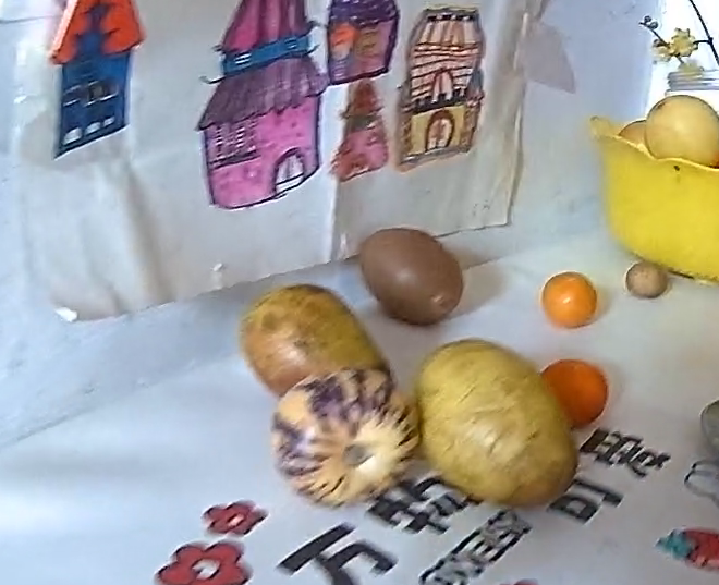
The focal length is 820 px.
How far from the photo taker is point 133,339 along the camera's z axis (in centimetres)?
38.1

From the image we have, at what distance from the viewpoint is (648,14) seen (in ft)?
2.17

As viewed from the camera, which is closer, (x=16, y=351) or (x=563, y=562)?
(x=563, y=562)

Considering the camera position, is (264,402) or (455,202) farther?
(455,202)

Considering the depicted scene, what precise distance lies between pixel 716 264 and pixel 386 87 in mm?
276

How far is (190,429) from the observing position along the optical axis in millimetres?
348

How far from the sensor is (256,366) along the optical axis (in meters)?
0.36

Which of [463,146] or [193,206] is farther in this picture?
[463,146]

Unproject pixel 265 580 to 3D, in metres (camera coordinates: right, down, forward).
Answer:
(-0.034, 0.092, 0.254)

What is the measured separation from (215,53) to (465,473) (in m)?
0.23

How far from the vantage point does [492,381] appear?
0.28m

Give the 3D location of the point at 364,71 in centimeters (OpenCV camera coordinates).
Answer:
(-0.2, -12.5, 44.8)

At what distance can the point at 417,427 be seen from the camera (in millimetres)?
289

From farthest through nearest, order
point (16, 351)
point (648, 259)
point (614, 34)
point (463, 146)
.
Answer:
point (614, 34) > point (648, 259) > point (463, 146) > point (16, 351)

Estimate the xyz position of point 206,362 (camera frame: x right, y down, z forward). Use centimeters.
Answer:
(-7.9, 3.3, 41.3)

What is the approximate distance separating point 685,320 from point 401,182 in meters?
0.21

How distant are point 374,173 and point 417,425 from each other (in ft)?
0.74

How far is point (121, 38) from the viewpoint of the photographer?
33.4cm

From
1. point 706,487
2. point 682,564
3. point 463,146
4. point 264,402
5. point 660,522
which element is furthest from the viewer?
point 463,146

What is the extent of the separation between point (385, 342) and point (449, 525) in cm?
17.1

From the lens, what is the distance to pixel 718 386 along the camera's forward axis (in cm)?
40.7

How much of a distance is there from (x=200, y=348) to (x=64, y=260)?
0.10 meters

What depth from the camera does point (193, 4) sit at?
1.163 feet
